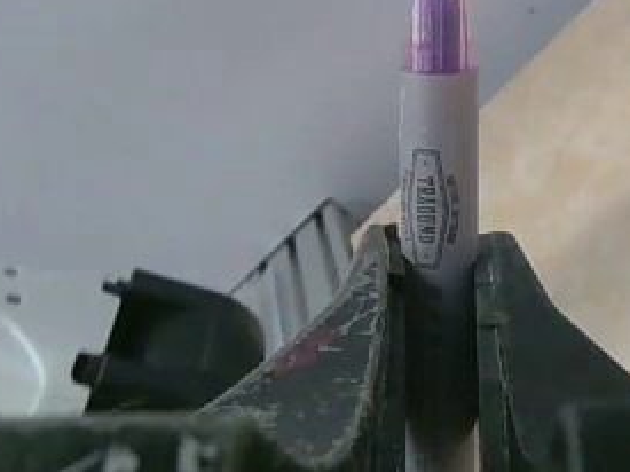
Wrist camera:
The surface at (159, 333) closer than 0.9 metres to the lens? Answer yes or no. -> Yes
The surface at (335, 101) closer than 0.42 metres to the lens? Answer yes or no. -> No
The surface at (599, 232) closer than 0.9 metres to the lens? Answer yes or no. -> Yes
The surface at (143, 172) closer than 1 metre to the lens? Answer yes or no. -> Yes
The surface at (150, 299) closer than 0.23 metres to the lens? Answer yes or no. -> No
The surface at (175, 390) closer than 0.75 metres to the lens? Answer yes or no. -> Yes
